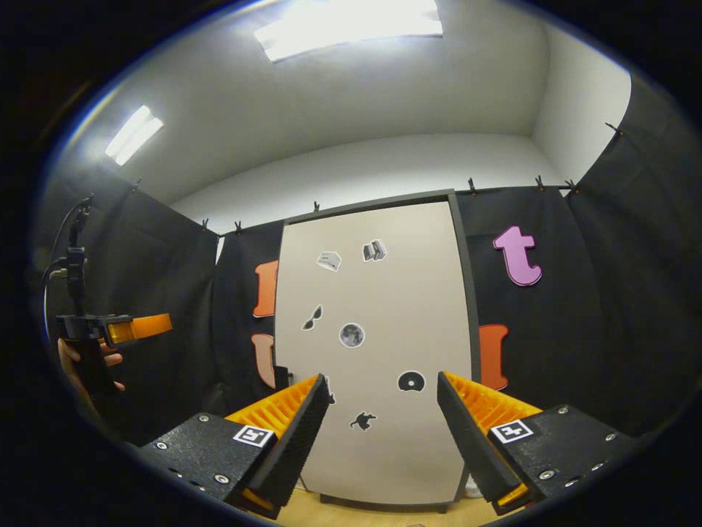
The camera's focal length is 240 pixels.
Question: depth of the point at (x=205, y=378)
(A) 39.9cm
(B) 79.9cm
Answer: (B) 79.9cm

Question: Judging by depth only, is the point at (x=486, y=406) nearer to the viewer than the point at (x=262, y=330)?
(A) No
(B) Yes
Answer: (B) Yes

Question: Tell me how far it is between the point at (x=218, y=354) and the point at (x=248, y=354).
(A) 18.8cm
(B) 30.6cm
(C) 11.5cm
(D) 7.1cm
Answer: (A) 18.8cm

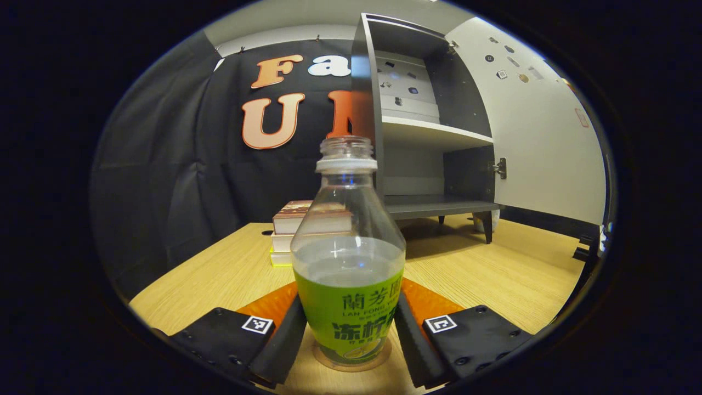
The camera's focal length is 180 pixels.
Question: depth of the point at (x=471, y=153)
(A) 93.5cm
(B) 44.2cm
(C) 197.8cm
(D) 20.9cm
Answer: (B) 44.2cm

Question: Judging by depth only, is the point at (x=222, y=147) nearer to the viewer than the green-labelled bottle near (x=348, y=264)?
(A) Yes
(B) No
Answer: (B) No

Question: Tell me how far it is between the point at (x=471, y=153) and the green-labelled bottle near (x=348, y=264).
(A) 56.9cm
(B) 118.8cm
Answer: (A) 56.9cm

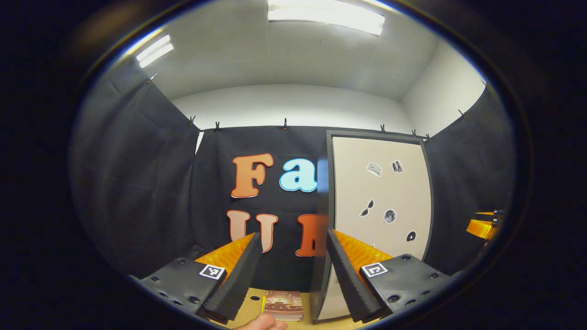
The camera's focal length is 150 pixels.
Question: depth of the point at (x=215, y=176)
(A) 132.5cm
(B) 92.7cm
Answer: (B) 92.7cm

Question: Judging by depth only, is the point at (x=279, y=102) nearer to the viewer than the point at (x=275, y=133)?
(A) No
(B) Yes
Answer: (A) No

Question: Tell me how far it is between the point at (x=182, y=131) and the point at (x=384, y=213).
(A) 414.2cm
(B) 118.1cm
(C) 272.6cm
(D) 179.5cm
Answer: (B) 118.1cm

